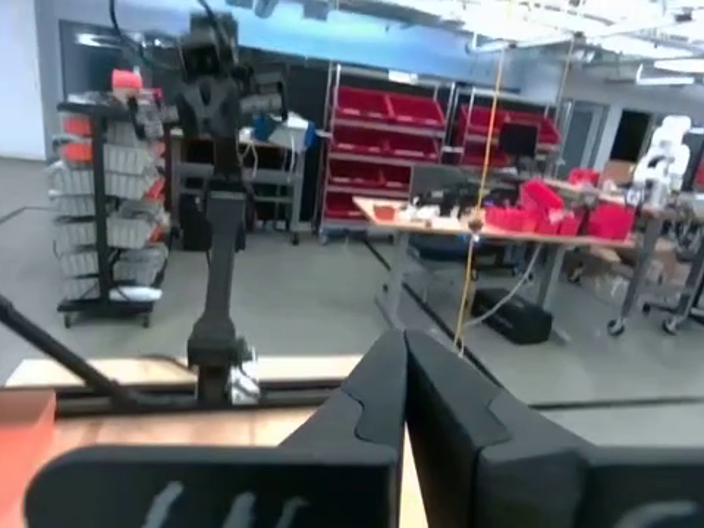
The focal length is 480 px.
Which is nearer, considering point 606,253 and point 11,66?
point 606,253

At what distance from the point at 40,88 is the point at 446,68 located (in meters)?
4.135

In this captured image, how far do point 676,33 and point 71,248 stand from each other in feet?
18.965

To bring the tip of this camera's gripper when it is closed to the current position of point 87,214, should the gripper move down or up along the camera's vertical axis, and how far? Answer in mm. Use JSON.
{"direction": "up", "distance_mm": 282}

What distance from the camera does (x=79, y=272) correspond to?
2.574 metres

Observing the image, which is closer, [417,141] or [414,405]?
[414,405]

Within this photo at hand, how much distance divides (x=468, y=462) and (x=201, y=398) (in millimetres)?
836

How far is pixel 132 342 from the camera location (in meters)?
2.496

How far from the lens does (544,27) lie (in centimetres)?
451.5

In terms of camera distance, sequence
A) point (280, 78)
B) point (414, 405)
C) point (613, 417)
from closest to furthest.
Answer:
1. point (414, 405)
2. point (280, 78)
3. point (613, 417)

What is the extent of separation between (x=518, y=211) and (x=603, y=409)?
1182 mm

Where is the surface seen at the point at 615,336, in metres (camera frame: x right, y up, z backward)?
(1.880, -0.519, -3.362)

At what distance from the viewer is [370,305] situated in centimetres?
338.4

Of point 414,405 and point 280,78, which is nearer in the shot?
point 414,405

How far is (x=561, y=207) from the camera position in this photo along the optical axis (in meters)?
2.848

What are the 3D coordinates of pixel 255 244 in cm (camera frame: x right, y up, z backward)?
(-87.9, 18.1, -436.5)

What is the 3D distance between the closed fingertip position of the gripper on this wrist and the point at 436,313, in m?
3.366

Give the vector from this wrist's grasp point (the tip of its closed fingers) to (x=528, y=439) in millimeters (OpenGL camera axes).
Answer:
(11, -3, 50)

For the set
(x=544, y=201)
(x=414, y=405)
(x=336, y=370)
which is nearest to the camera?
(x=414, y=405)

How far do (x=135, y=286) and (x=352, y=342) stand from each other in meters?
1.301

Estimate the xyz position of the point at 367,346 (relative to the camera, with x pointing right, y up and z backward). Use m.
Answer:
(0.092, -0.492, -2.823)

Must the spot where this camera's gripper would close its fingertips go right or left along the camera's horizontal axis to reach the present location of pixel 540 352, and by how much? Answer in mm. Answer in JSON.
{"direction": "right", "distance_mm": 1181}

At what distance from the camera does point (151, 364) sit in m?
0.924

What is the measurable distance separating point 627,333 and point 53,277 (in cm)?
398.4

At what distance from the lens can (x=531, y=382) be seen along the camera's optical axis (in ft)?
8.697

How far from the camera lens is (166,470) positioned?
3.5cm

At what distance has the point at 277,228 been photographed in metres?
4.761
